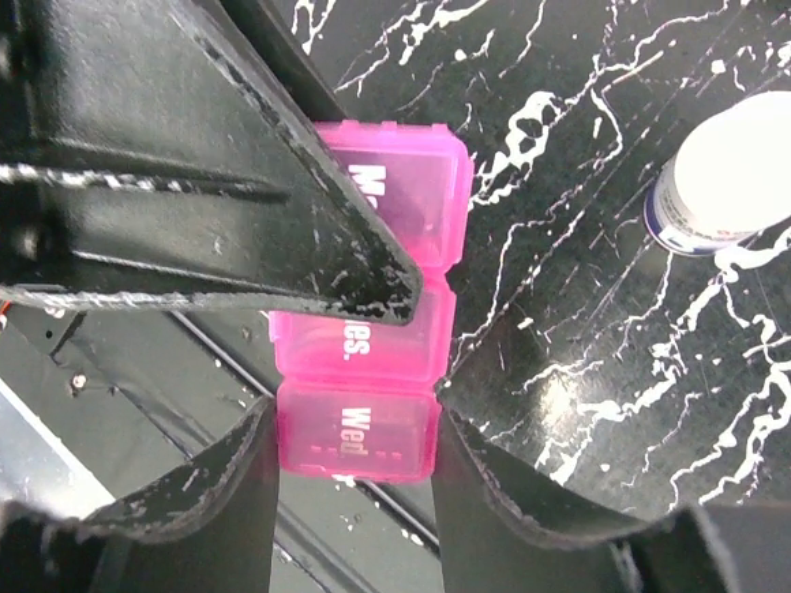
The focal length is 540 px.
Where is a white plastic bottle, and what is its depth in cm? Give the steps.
Position in the image: (723, 171)
Edge pixels: (701, 123), (757, 231)
Apparent span = √((757 − 701)² + (231 − 123)²) = 122 px
Actual span ≈ 4.9 cm
Distance from the camera = focal length × actual span / apparent span = 540 × 4.9 / 122 = 21.7 cm
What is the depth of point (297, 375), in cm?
12.9
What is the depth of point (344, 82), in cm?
33.3
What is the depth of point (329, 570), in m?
0.316
